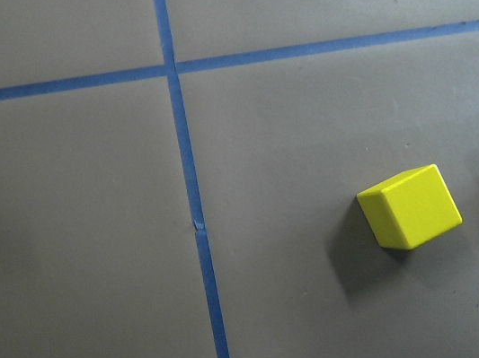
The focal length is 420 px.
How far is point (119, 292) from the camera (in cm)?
33.4
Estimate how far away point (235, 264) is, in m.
0.344
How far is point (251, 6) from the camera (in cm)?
35.8
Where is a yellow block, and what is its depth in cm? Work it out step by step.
Location: (410, 207)
Endpoints: (371, 228), (447, 190)
Span in pixels = sqrt((447 - 371)**2 + (228 - 190)**2) = 85 px
Real span ~ 6.4 cm
Depth = focal length * real span / span in pixels = 420 * 6.4 / 85 = 31.6 cm
